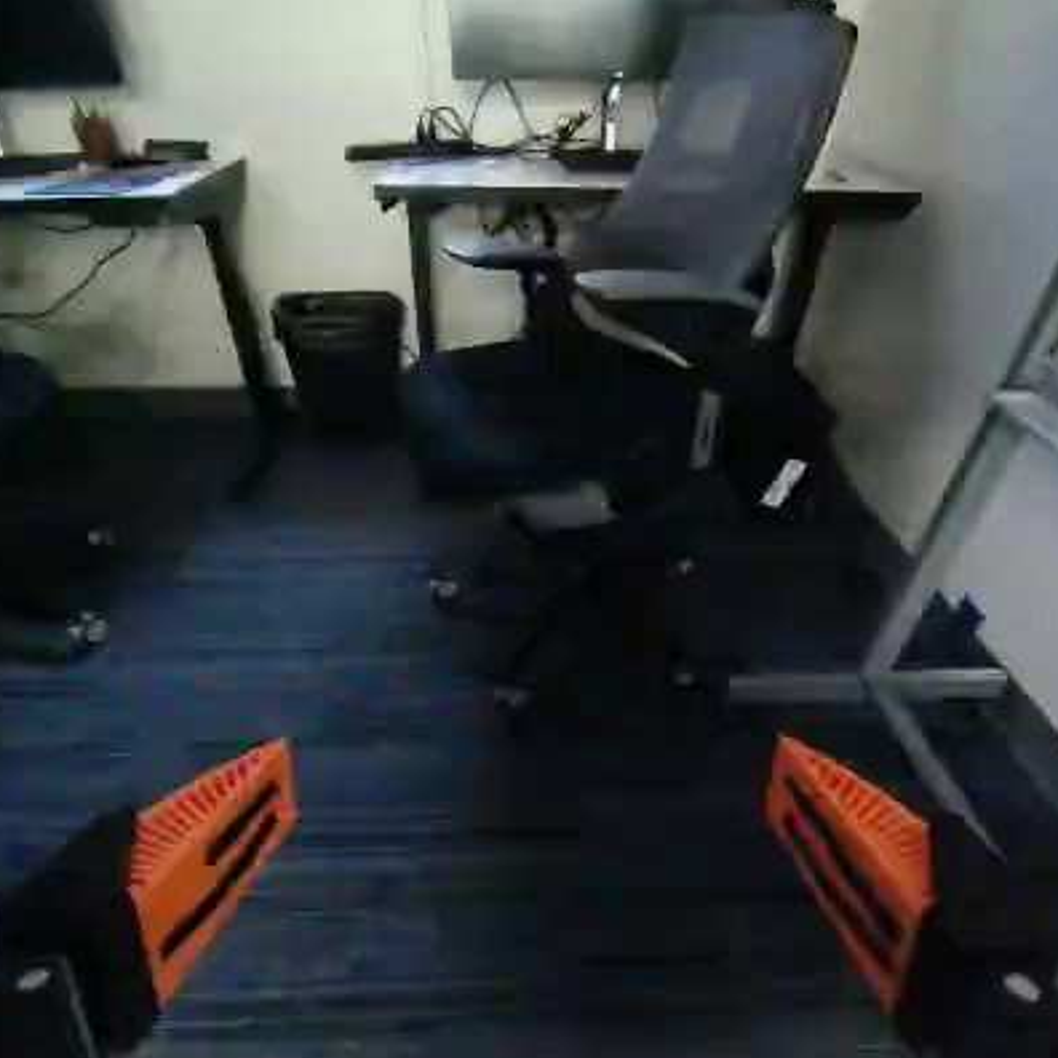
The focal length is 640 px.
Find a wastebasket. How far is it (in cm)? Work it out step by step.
Position in the image: (337, 335)
Opposite edges: (337, 292), (337, 434)
Span in the image = 434 − 292 = 142 px
Actual span ≈ 41.6 cm
Depth = focal length × actual span / span in the image = 640 × 41.6 / 142 = 187.5 cm
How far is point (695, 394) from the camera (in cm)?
95.9
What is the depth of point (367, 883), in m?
1.01
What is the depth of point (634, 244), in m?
1.01
